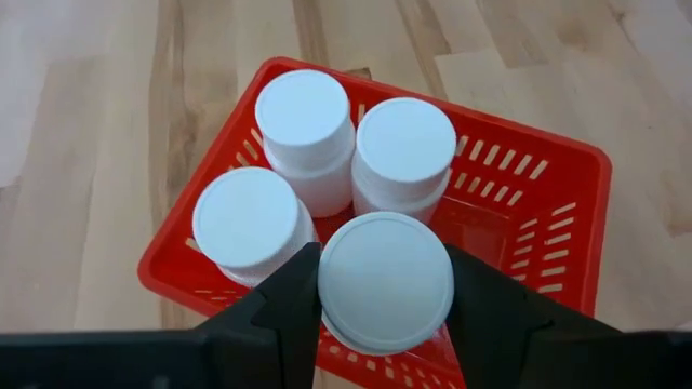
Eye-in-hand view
Checking: how far is the surface at (x=119, y=38) from the surface at (x=456, y=203)?
(a) 0.130 metres
(b) 0.262 metres
(b) 0.262 metres

Give me the range from the camera to the surface at (x=119, y=38).
(a) 0.486 metres
(b) 0.943 metres
(c) 0.251 metres
(d) 0.130 metres
(c) 0.251 metres

depth of the surface at (x=74, y=314)
(a) 0.119 metres
(b) 0.176 metres
(b) 0.176 metres

i need the depth for the surface at (x=152, y=125)
(a) 0.103 metres
(b) 0.220 metres
(c) 0.048 metres
(d) 0.022 metres
(b) 0.220 metres

Is the gap between the camera and the surface at (x=529, y=180) smaller than 0.06 metres?
(a) No
(b) Yes
(a) No

From where this photo was taken, how far away is the surface at (x=91, y=37)?
(a) 0.253 metres
(b) 0.123 metres
(c) 0.519 metres
(d) 1.068 metres
(a) 0.253 metres

From where the camera is, is the surface at (x=456, y=203) the more distant one compared to the surface at (x=332, y=281)?
(a) No
(b) Yes
(b) Yes

How far apart are the surface at (x=332, y=281) and the surface at (x=529, y=180) in real space, point to point?
(a) 0.227 metres
(b) 0.116 metres
(b) 0.116 metres

